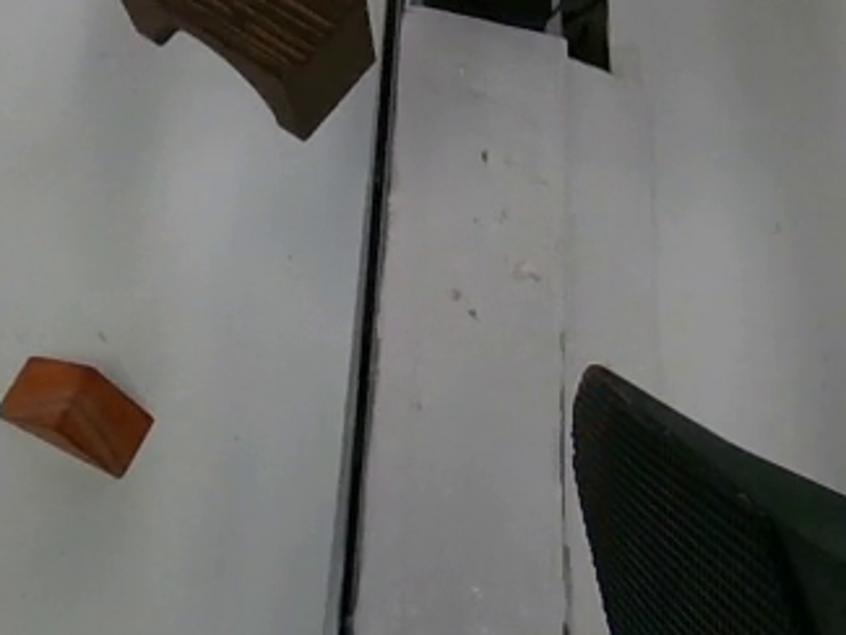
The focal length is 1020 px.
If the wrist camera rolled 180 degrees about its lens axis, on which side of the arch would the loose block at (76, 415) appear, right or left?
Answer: right
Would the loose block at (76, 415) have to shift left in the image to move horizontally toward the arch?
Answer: no
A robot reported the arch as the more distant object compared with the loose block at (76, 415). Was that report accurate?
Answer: no
